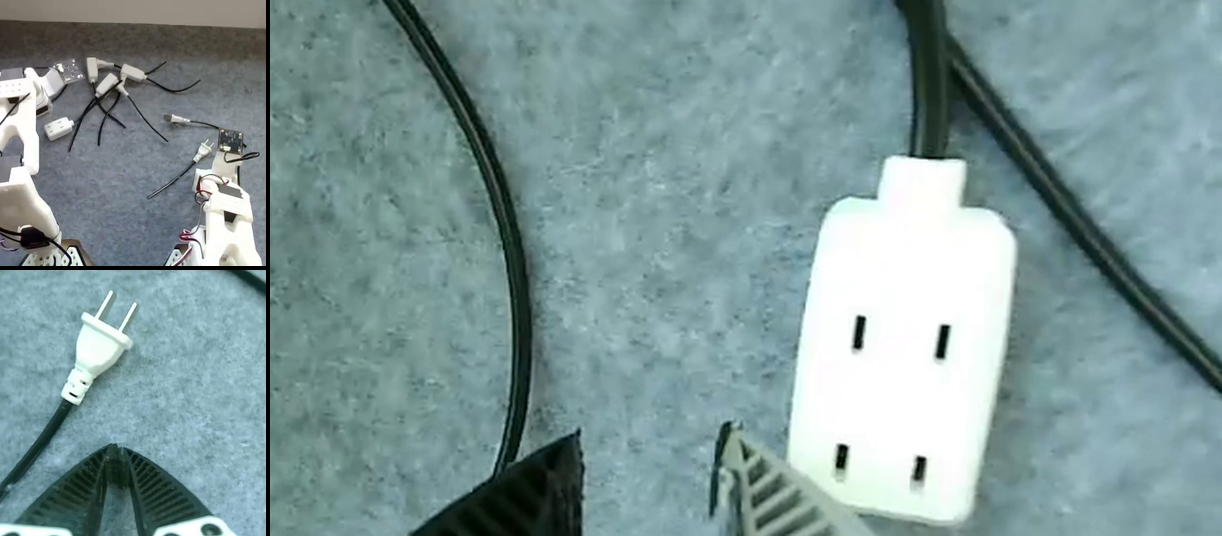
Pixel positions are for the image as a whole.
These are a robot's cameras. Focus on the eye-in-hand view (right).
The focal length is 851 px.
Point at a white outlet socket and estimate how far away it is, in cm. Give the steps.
Pixel: (902, 357)
Opposite edges: (873, 512), (935, 158)
Size in pixels = √((935 − 873)² + (512 − 158)²) = 359 px
Physical size ≈ 5.4 cm
Depth = focal length × physical size / size in pixels = 851 × 5.4 / 359 = 12.8 cm
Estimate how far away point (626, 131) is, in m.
0.150
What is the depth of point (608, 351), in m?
0.165
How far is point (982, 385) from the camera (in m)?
0.124
